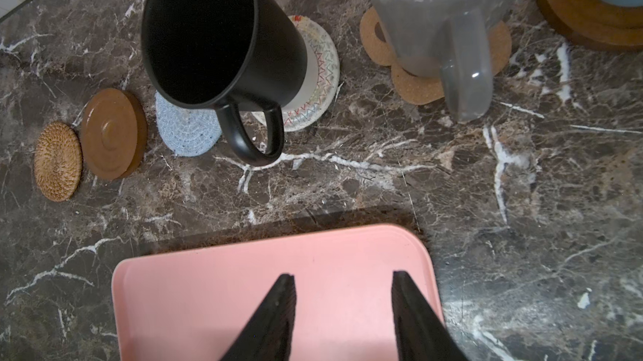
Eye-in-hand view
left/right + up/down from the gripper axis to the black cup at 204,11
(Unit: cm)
left 9.9 centimeters and up 8.9 centimeters
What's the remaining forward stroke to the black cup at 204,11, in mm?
139 millimeters
